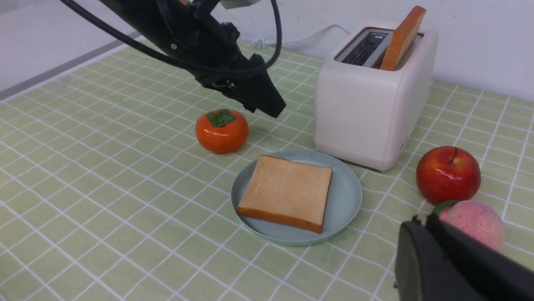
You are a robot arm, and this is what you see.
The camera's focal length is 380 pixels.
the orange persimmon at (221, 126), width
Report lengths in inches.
That'd be about 3.5 inches.
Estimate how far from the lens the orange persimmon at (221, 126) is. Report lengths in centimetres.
It's 62.7 centimetres away.
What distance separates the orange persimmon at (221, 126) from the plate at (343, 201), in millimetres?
235 millimetres or so.
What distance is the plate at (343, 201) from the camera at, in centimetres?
About 54.5 centimetres.
